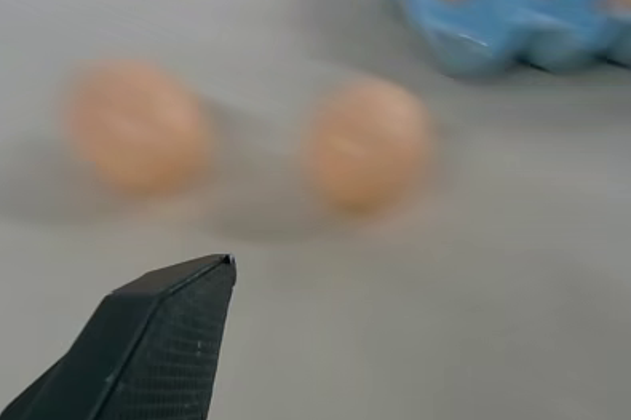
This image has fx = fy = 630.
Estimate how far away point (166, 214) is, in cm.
19.0
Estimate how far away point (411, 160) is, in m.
0.184
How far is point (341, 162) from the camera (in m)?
0.184
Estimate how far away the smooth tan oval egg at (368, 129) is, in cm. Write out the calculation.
Physical size ~ 4.1 cm
Opposite edges: (368, 79), (368, 211)
Size in the image = 211 - 79 = 132 px
Distance from the camera = focal length * physical size / size in the image = 630 * 4.1 / 132 = 19.6 cm
